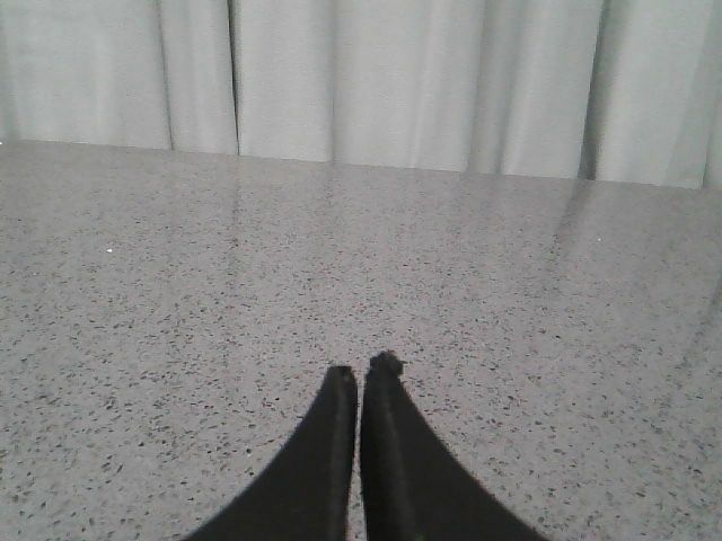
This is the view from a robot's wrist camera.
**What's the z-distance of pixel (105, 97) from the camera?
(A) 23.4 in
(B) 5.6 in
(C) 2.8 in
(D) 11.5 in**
(A)

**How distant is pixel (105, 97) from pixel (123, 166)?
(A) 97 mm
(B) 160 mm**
(A)

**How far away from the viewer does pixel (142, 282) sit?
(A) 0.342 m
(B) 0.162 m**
(A)

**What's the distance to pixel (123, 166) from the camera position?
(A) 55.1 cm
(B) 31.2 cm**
(A)

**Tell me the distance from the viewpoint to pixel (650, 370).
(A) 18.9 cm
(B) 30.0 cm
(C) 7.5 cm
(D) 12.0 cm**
(B)

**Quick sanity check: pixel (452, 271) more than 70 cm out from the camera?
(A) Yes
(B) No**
(B)

